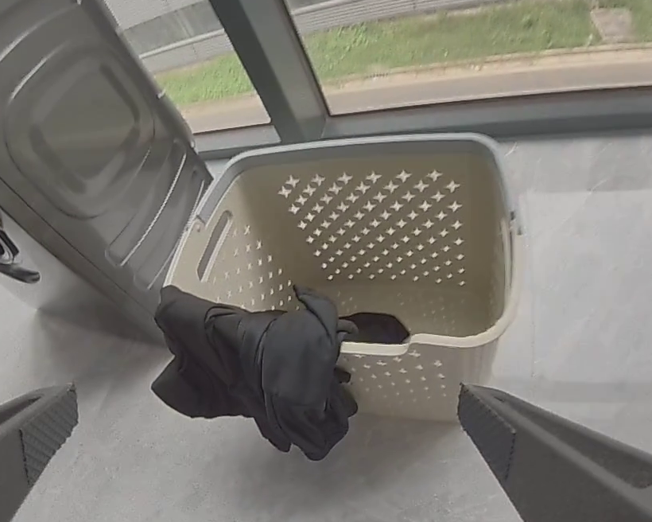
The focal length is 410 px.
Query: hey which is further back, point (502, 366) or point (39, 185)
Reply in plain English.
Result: Of point (502, 366) and point (39, 185), the one sitting further away is point (502, 366).
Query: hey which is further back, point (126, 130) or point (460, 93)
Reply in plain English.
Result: Of point (126, 130) and point (460, 93), the one sitting further away is point (460, 93).
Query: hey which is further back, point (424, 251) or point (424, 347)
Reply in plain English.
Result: Of point (424, 251) and point (424, 347), the one sitting further away is point (424, 251).
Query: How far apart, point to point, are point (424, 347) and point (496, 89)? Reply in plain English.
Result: As the crow flies, point (424, 347) to point (496, 89) is 30 in.
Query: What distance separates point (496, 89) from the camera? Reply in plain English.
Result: The z-distance from the camera to point (496, 89) is 35 in.
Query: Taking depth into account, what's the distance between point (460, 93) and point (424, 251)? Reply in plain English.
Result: Measured in 3D, the distance from point (460, 93) to point (424, 251) is 18 in.
